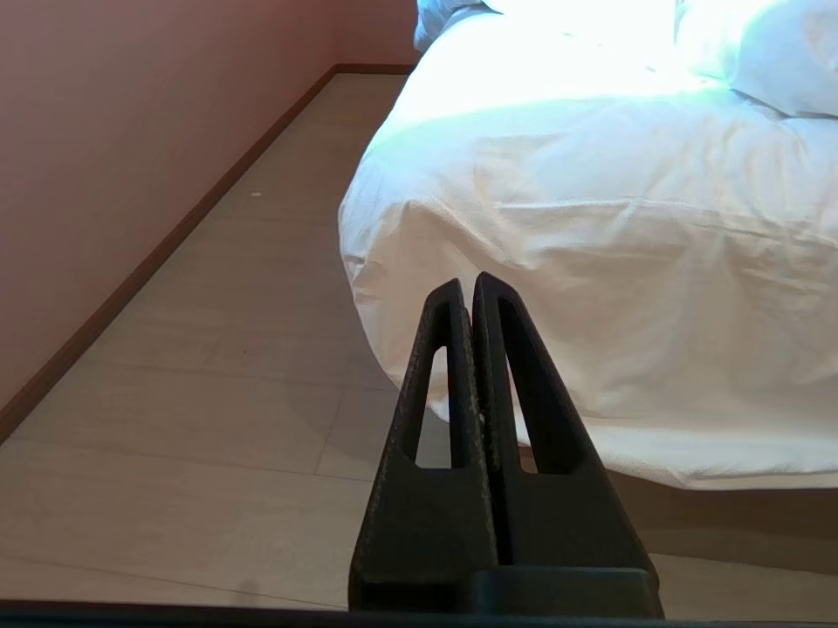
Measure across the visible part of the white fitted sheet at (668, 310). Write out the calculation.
Actual span: about 37.4 cm
Edge pixels: (621, 471), (734, 93)
Span in pixels = sqrt((734 - 621)^2 + (471 - 93)^2) = 395 px
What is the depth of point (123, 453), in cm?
88.9
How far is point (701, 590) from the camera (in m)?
0.70
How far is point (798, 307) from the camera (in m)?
0.45
